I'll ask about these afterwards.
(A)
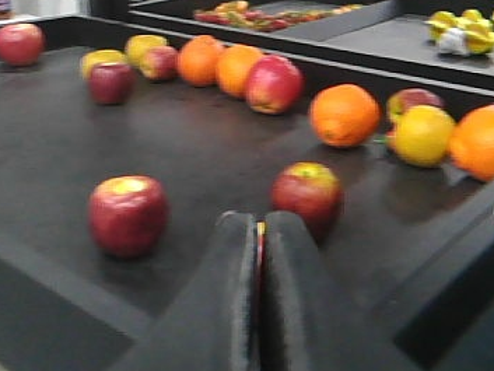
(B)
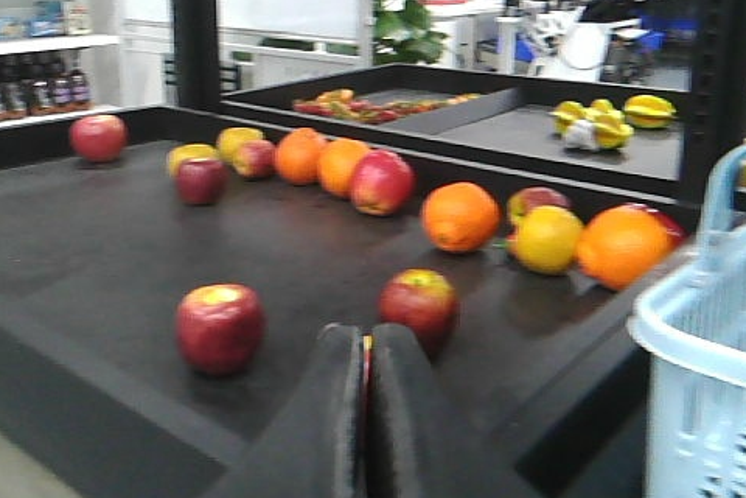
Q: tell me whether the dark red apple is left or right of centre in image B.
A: Left.
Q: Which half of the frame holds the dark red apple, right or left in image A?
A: Left.
